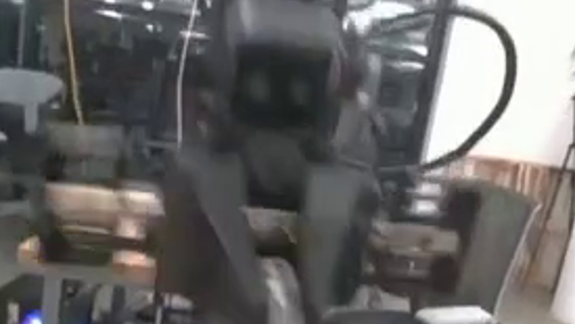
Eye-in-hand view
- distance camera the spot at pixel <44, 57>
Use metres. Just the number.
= 4.579
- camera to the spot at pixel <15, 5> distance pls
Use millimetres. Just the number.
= 4522
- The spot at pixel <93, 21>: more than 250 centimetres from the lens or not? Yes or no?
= yes
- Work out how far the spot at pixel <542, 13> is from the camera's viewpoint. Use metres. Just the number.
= 4.687
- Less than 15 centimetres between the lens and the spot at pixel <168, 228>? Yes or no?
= no
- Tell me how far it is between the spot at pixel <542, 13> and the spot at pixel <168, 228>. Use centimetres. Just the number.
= 486.1
